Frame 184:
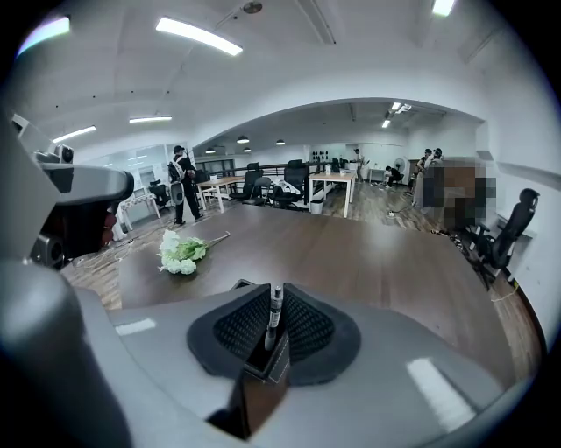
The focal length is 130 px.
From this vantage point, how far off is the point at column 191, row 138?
4.267 m

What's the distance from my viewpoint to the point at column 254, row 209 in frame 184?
0.875 m

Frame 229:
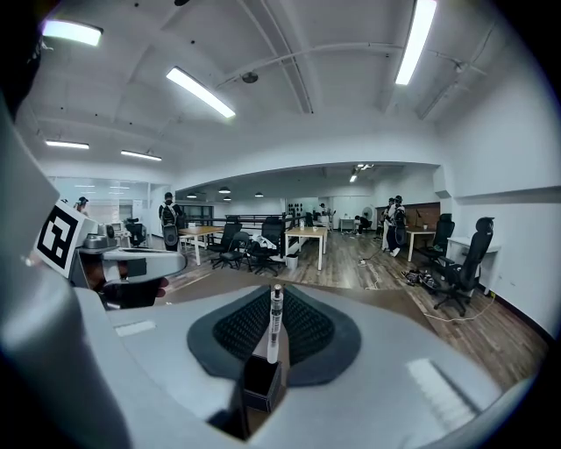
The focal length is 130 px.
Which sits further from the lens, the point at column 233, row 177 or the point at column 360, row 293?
the point at column 233, row 177

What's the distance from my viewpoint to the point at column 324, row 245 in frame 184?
0.472 m

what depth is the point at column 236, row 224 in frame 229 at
3.310 m

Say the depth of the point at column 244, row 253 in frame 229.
2.436 m

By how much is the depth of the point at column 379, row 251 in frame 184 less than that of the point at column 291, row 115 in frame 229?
2.327 m

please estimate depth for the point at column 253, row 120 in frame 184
2.855 m

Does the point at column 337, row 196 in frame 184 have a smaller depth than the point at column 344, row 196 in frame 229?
yes

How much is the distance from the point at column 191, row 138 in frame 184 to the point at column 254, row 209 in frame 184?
5.688 m

